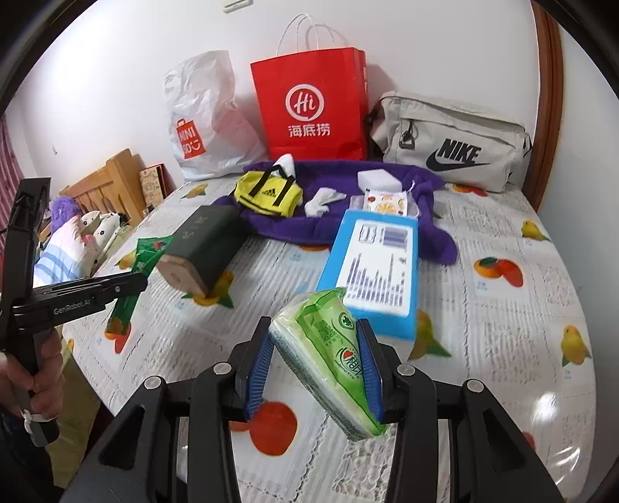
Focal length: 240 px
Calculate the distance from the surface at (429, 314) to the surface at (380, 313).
9.4 cm
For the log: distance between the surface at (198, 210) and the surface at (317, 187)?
22.3 cm
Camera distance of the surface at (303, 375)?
9.5 cm
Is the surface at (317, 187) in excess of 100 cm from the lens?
no
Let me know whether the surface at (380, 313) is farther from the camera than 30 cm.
no
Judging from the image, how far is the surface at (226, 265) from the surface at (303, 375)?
25.6 cm
